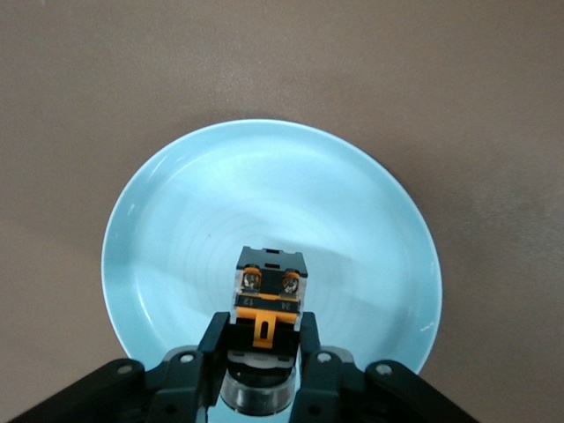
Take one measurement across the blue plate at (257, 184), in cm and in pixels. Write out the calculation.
True size ≈ 17.5 cm
Edges: (104, 242), (434, 247)
Apparent size = √((434 - 104)² + (247 - 242)²) = 330 px
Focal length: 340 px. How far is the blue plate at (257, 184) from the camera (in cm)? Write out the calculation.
Distance = focal length × true size / apparent size = 340 × 17.5 / 330 = 18.0 cm
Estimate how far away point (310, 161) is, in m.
0.173
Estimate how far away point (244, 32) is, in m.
0.175
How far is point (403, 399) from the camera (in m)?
0.095
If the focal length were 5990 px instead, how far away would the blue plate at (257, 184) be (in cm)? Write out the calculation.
Distance = focal length × true size / apparent size = 5990 × 17.5 / 330 = 317.7 cm
